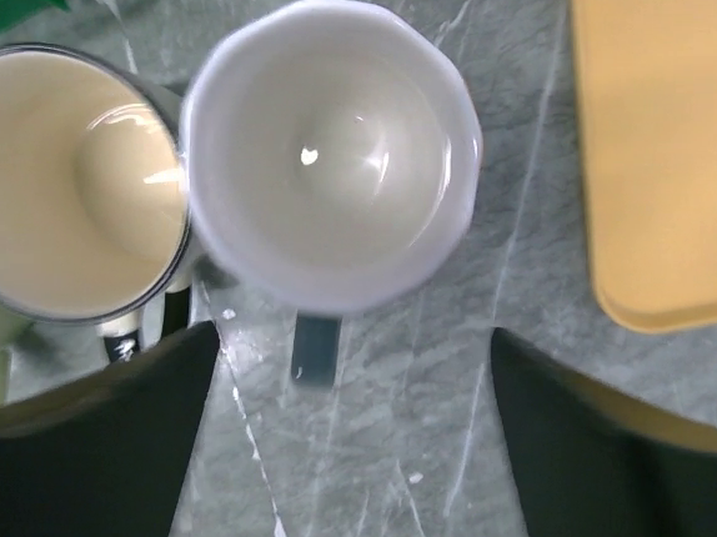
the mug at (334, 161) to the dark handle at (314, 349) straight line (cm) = 11.4
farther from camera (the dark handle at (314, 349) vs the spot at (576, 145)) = spot at (576, 145)
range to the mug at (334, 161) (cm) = 24.1
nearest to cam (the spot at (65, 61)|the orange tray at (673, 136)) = spot at (65, 61)
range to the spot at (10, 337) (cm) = 23.5
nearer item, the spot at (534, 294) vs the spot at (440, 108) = spot at (440, 108)
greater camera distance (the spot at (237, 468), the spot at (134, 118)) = spot at (237, 468)
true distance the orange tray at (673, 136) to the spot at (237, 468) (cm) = 29.2
